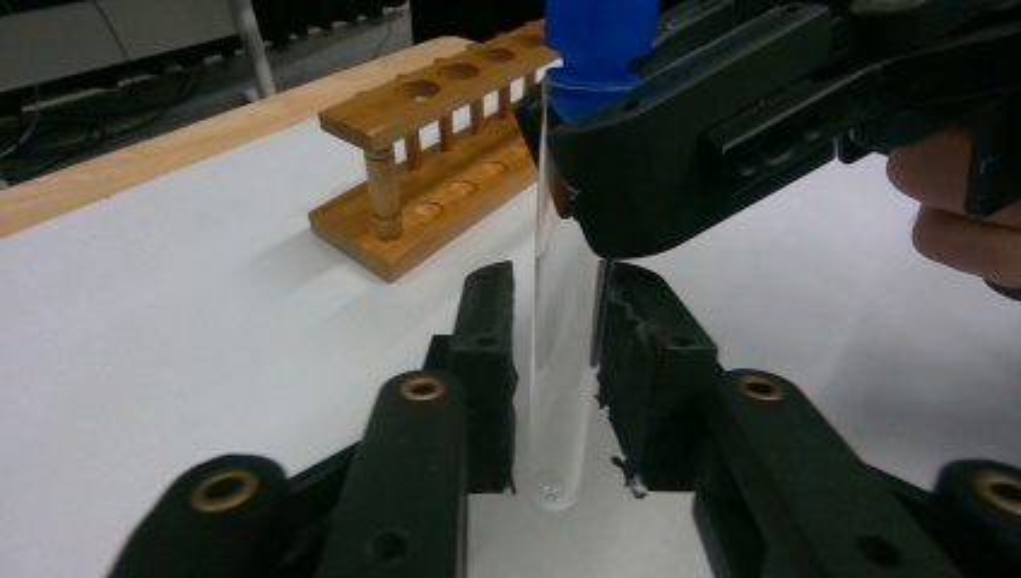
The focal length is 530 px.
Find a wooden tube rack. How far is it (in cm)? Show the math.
Location: (422, 198)
Endpoints: (404, 76), (469, 224)
Span in the image = sqrt((469 - 404)^2 + (224 - 76)^2) = 162 px
True span ≈ 8.8 cm
Distance from the camera = focal length * true span / span in the image = 530 * 8.8 / 162 = 28.8 cm
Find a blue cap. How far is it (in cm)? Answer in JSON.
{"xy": [600, 30], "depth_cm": 8.0}
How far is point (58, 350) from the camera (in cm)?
23.9
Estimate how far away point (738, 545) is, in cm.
6.6
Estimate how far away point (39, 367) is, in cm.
23.2
